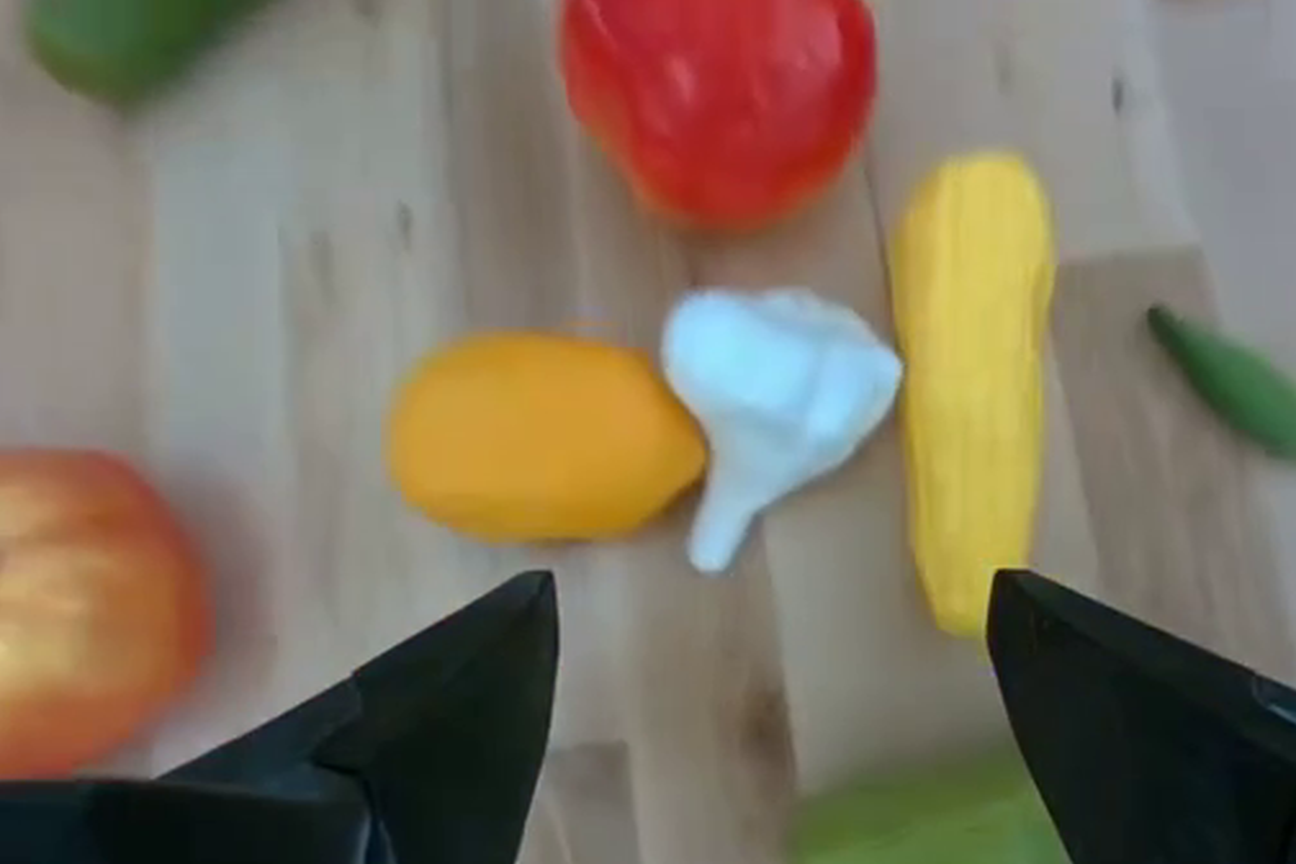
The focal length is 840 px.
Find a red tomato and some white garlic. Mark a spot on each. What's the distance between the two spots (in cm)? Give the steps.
Red tomato: at (716, 104), depth ≈ 18.9 cm
White garlic: at (780, 394), depth ≈ 18.2 cm
Gap in the image plane ≈ 6.8 cm
Depth gap = 18.9 - 18.2 = 0.7 cm
Distance = √(gap in the image plane² + depth gap²) = √(6.8² + 0.7²) = 6.8 cm
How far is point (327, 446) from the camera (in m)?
0.239
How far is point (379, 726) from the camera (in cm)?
6.6
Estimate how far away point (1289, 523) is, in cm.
22.1
